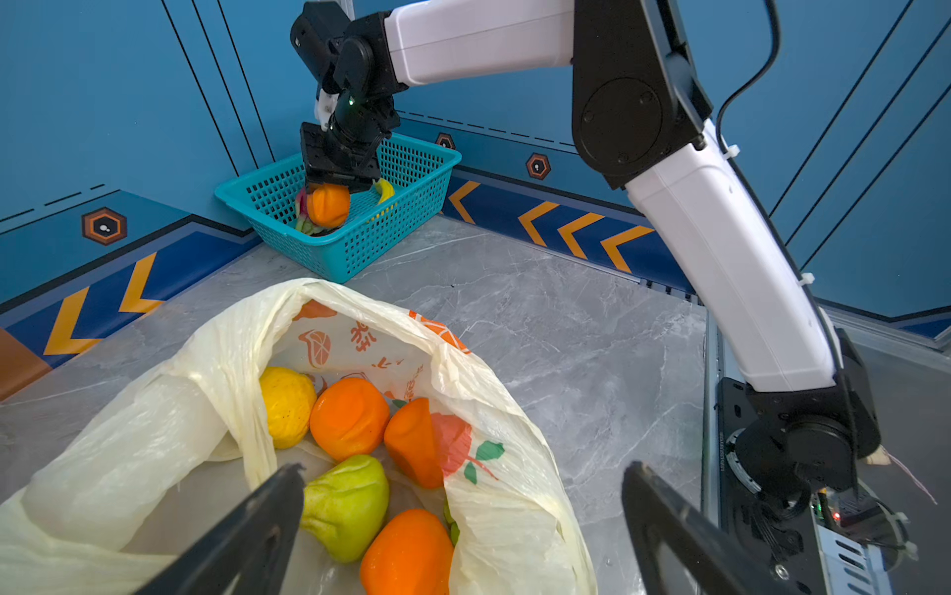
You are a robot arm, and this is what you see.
If the camera image were mistakenly flipped horizontally, would the green fruit at pixel <348, 497> appear to the right or left of the gripper? Right.
Tapping the lemon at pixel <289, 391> on its right edge sends it which way, toward the centre or away from the centre of the image? Away from the centre.
Were the lemon dragged directly toward the gripper, would it drift left or right in this view? Right.
A scan reads the image's pixels row by row starting from the bottom. Which does it reach first, the green fruit at pixel <348, 497> or the lemon? The green fruit.
